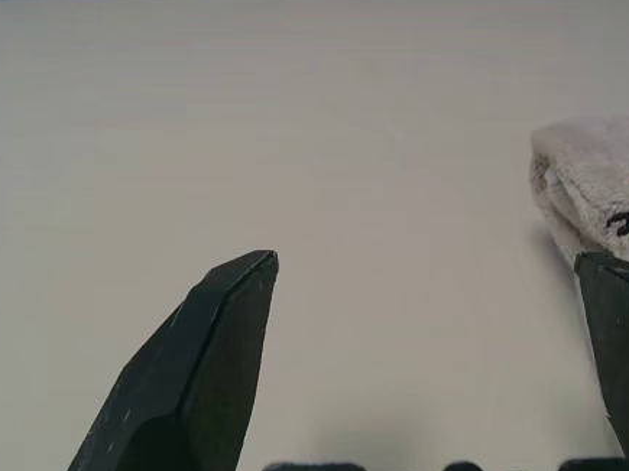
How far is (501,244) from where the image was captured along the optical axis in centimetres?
23.6

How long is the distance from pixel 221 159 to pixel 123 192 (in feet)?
0.185

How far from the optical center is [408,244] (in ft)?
0.795

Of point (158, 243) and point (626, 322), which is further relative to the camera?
point (158, 243)

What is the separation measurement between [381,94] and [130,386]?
1.133 feet

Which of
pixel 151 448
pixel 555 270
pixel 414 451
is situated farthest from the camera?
pixel 555 270

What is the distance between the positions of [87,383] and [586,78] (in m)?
0.373

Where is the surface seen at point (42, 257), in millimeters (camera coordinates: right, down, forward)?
(-118, 10, 259)

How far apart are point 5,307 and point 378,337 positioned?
0.146 metres

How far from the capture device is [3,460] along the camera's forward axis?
0.171m

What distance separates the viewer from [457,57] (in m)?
0.454

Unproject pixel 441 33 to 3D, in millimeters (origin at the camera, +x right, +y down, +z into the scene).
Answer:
(116, -184, 506)

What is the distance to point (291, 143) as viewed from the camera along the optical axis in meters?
0.340

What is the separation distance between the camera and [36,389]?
19.3cm

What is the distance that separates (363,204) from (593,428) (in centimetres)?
14.7

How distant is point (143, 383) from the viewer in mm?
81

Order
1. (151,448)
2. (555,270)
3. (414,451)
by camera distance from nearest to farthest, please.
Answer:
(151,448) < (414,451) < (555,270)

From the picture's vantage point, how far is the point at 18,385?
195 millimetres

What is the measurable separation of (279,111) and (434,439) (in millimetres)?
271

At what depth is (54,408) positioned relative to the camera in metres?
0.185

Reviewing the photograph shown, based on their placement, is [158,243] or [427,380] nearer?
[427,380]

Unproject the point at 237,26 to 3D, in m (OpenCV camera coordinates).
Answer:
(-0.076, -0.211, 0.579)

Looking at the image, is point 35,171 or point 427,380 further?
point 35,171
